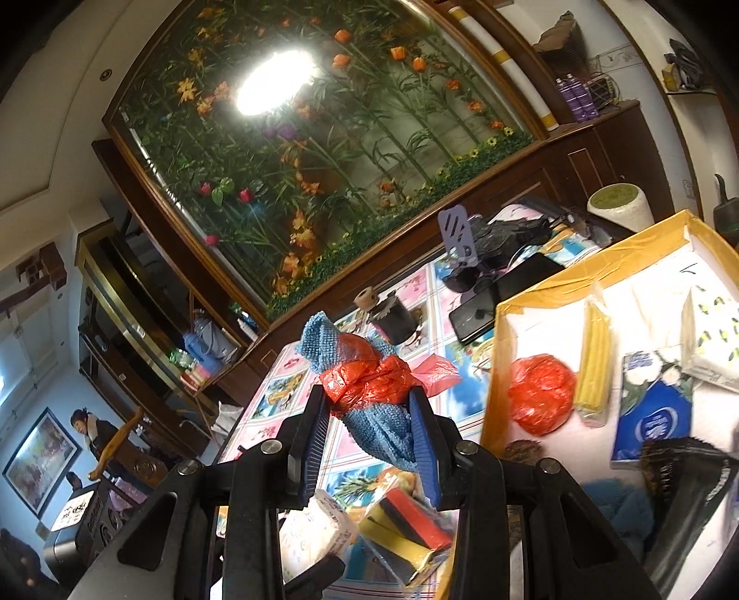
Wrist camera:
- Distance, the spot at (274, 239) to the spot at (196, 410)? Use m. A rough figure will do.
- I get 1.8 m.
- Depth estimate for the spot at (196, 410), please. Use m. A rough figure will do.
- 2.2 m from the camera.
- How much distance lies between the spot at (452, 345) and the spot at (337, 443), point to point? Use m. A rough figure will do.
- Straight line: 0.2 m.
